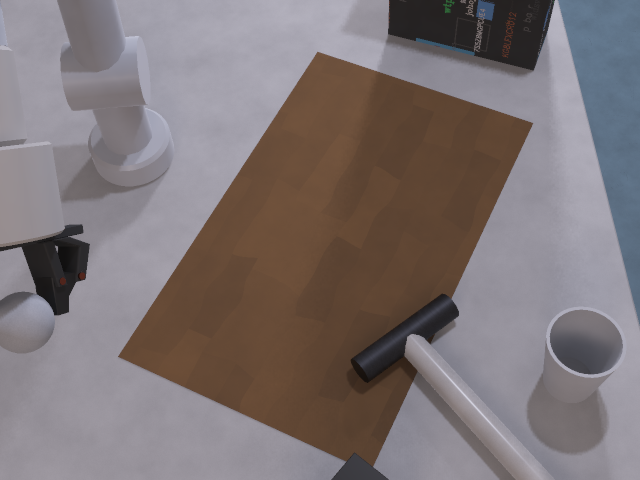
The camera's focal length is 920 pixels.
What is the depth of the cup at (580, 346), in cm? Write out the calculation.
True span: about 8.7 cm
Endpoints: (544, 384), (610, 317)
Span in pixels = sqrt((610 - 544)^2 + (384 - 317)^2) = 94 px
Distance from the camera = focal length * true span / span in pixels = 920 * 8.7 / 94 = 85.1 cm
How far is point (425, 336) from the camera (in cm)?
85.5
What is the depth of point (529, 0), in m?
0.970
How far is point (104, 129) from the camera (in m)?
0.936
